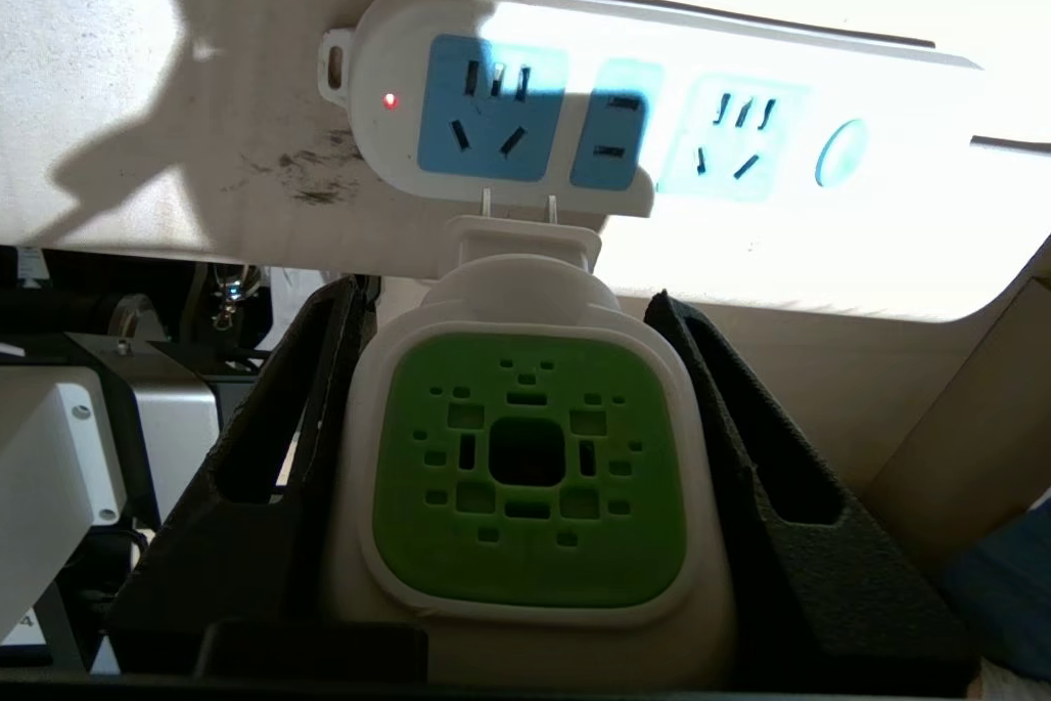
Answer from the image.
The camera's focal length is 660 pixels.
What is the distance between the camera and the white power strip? 0.170 meters
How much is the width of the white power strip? 0.053 meters
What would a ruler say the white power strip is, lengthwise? 0.179 meters
